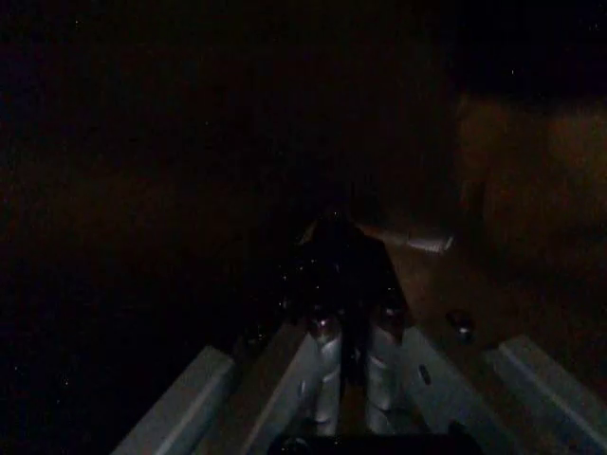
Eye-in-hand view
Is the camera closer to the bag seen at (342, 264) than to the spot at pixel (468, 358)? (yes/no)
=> No
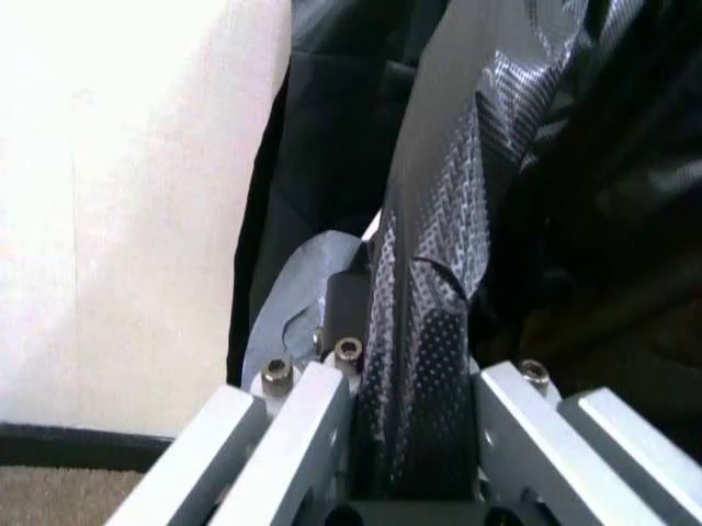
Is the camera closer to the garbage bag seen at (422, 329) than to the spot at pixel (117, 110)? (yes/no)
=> Yes
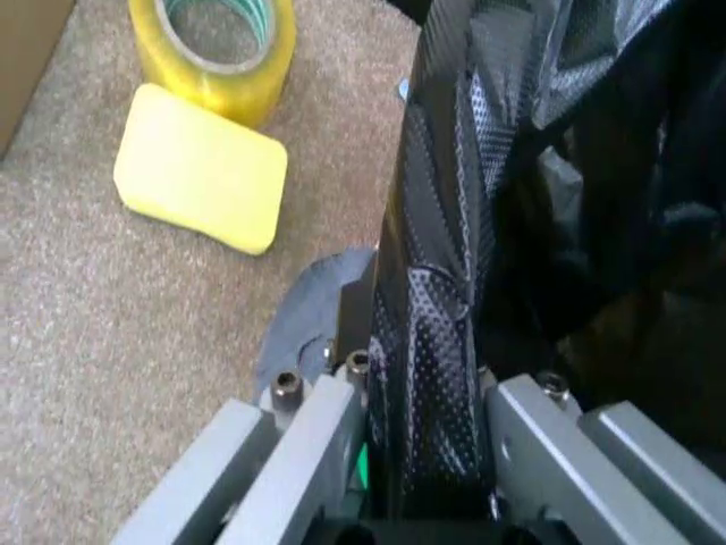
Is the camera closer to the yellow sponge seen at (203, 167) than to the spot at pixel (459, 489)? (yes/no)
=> No
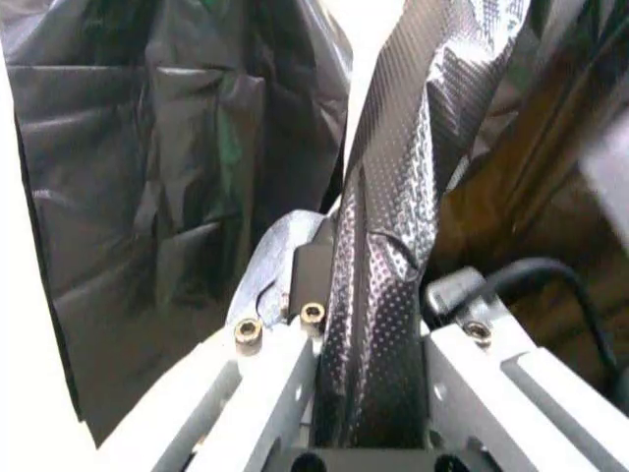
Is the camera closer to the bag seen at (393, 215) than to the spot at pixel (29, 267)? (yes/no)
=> Yes
